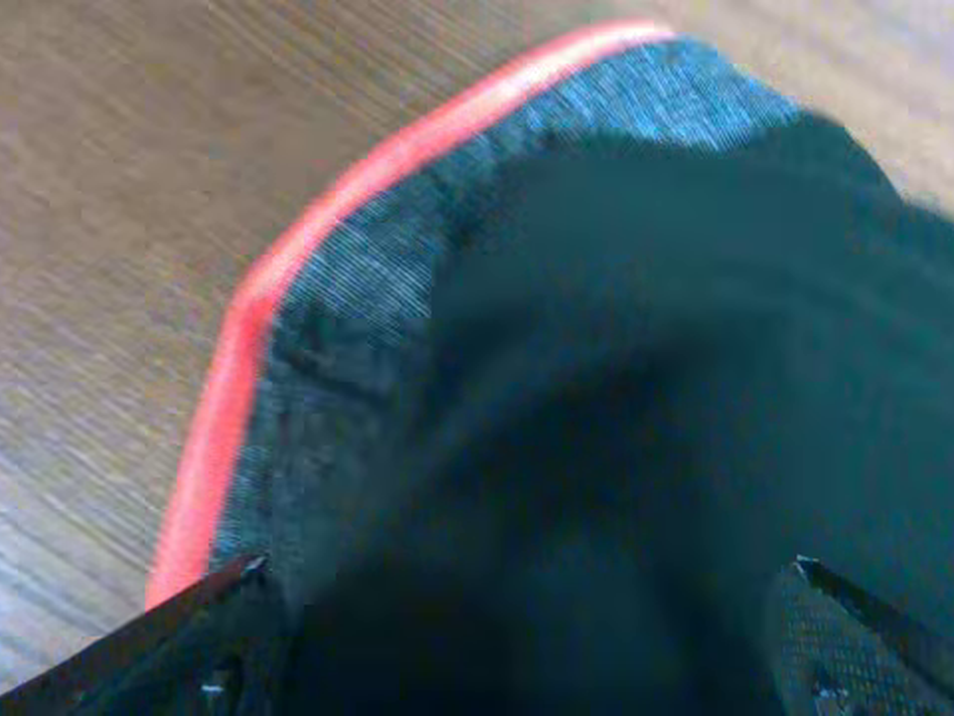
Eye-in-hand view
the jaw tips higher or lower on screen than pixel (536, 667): Higher
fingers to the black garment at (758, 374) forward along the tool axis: 8 cm
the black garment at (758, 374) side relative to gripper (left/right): Right
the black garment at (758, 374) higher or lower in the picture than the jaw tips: Higher
